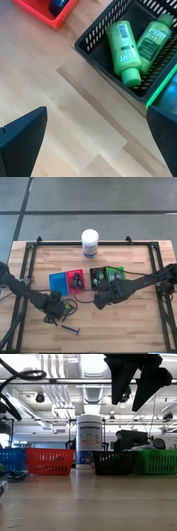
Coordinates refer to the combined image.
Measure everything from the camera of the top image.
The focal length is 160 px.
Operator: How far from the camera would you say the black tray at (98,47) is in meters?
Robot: About 0.252 m.
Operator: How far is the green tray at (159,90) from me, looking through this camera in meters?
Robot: About 0.198 m.
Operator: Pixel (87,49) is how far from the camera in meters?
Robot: About 0.231 m.
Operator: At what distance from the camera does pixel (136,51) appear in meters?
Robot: About 0.211 m.
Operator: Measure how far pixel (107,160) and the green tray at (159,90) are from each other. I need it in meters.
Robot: About 0.130 m.
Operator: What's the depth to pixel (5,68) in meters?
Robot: About 0.246 m.
